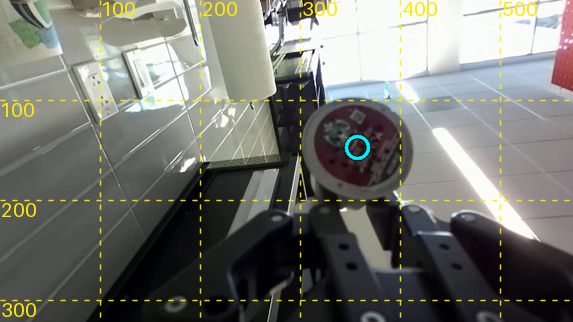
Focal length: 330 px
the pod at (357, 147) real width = 45 millimetres.
